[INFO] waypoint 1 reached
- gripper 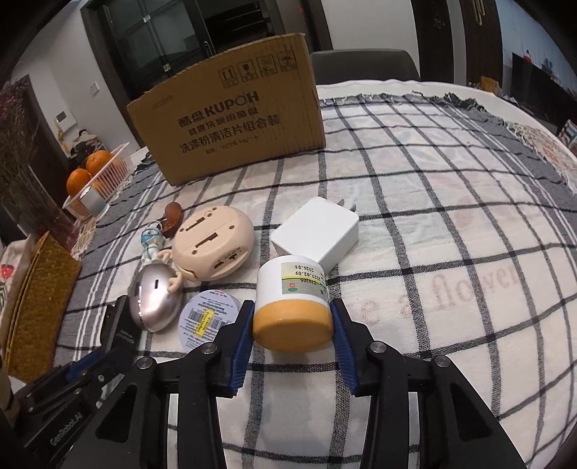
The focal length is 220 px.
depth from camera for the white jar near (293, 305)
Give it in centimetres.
9.4 centimeters
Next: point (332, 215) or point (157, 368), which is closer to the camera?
point (157, 368)
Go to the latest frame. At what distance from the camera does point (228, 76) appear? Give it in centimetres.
17.7 centimeters
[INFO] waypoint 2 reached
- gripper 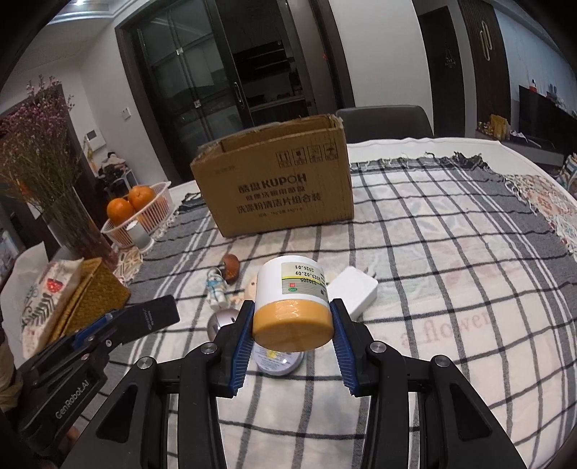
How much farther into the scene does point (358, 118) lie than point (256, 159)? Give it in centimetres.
36.5 centimeters
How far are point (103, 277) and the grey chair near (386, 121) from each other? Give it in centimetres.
90.1 centimeters
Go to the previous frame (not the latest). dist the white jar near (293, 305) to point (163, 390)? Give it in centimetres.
6.6 centimeters
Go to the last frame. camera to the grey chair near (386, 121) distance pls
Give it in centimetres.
63.7 centimeters
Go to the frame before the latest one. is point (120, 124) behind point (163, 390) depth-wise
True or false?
true
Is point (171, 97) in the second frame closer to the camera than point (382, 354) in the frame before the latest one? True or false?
false
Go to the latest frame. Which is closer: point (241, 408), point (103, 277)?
point (241, 408)
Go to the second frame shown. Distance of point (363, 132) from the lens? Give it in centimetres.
66.4 centimeters
